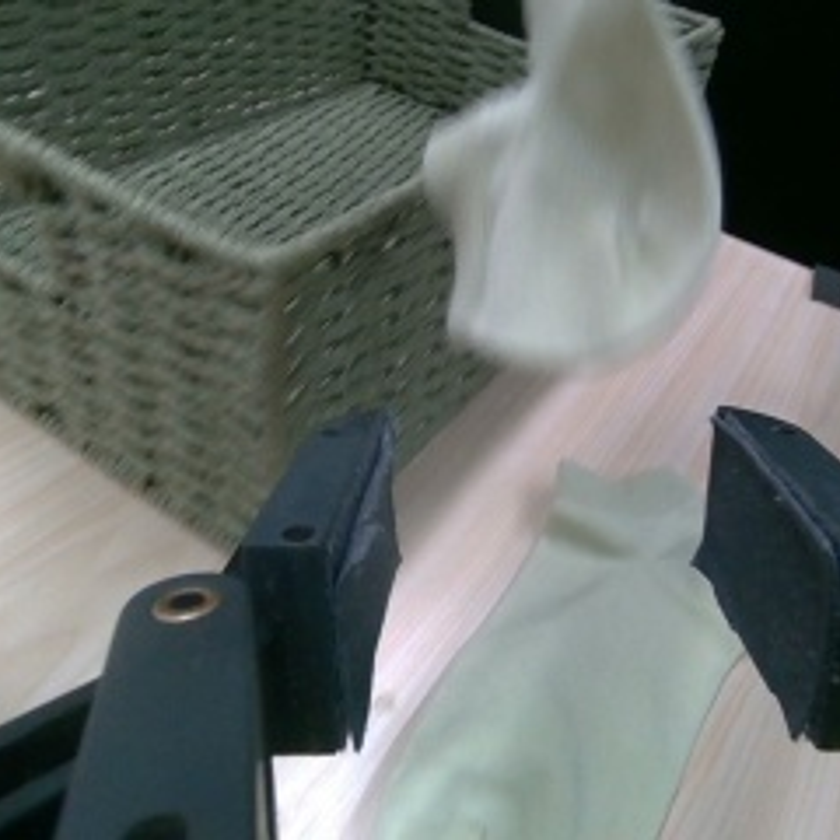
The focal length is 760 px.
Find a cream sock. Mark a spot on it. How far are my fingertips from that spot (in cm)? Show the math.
Where the fingertips would meet: pixel (545, 470), depth ≈ 11.4 cm
Cream sock: pixel (544, 757), depth ≈ 22.0 cm
Ahead = object depth - fingertip depth = 22.0 - 11.4 = 10.6 cm
Right of the fingertips ≈ 0.9 cm
Down from the fingertips ≈ 9.1 cm
Distance = √(ahead² + right² + down²) = √(10.6² + 0.9² + 9.1²) = 14.0 cm
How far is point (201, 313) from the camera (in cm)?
19.1
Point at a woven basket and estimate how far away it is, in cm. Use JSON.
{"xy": [99, 183], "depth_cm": 18.6}
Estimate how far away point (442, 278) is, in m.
0.251
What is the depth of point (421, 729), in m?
0.220
